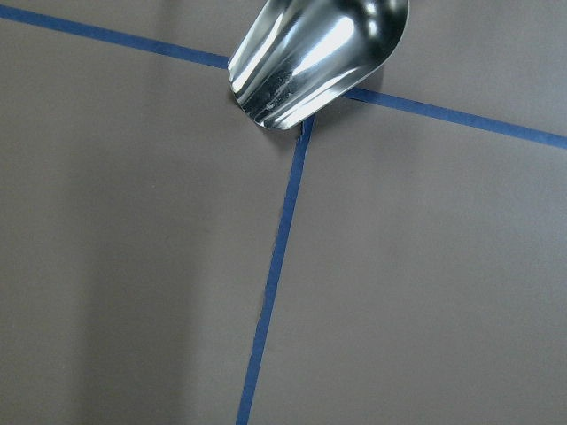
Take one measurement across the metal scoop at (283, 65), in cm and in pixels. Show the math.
Actual span ≈ 11.9 cm
Opposite edges: (228, 65), (382, 65)
Span in pixels = 382 - 228 = 154 px
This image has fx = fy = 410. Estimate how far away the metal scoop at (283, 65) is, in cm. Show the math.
Distance from the camera = focal length * actual span / span in pixels = 410 * 11.9 / 154 = 31.7 cm
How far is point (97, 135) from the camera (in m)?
0.33
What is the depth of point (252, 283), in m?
0.35
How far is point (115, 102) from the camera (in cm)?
33.2
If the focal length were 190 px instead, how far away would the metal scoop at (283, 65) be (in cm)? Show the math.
Distance from the camera = focal length * actual span / span in pixels = 190 * 11.9 / 154 = 14.7 cm
